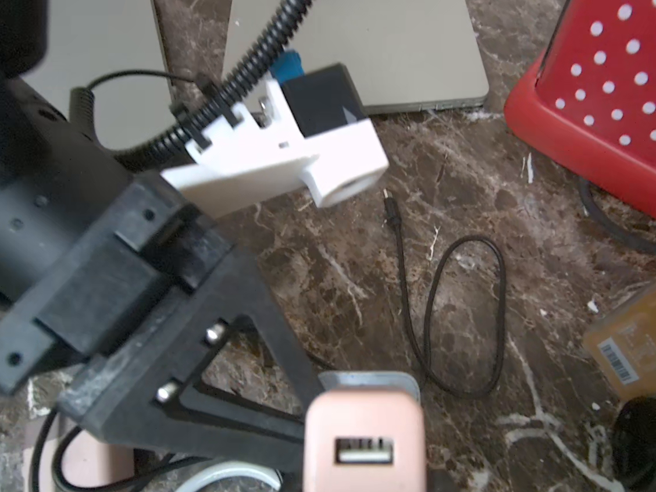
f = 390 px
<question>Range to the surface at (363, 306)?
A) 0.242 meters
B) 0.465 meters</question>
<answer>A</answer>
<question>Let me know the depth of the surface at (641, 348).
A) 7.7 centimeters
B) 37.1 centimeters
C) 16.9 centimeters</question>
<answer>C</answer>
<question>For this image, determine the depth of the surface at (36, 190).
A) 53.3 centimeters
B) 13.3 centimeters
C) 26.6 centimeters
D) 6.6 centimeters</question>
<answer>B</answer>
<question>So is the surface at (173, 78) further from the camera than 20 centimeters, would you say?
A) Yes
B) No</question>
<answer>A</answer>
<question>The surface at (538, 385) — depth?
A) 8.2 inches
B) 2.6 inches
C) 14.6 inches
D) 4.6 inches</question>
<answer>A</answer>
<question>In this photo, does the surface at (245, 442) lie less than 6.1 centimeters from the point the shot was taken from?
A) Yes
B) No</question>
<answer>B</answer>
